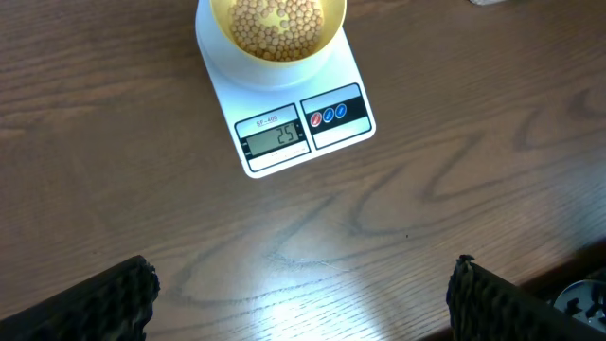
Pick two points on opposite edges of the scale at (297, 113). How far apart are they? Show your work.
True size ≈ 15.0 cm
Opposite edges: (217, 94), (348, 46)
Apparent size = √((348 − 217)² + (94 − 46)²) = 140 px
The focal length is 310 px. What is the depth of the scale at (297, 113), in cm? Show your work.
Distance = focal length × true size / apparent size = 310 × 15.0 / 140 = 33.2 cm
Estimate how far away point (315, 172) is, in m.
0.349
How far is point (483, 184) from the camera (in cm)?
37.4
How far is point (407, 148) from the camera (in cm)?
36.4
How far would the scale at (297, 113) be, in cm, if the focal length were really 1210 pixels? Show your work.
Distance = focal length × true size / apparent size = 1210 × 15.0 / 140 = 129.6 cm
